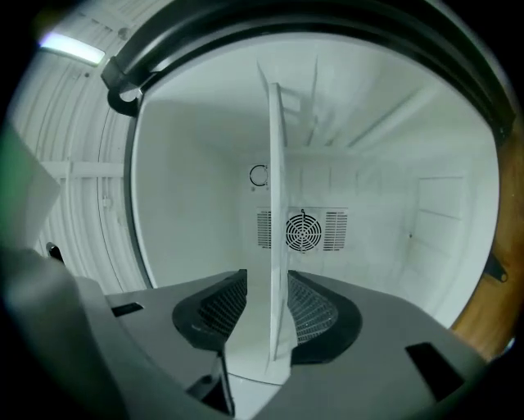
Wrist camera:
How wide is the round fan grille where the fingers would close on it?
My estimate is 80 mm.

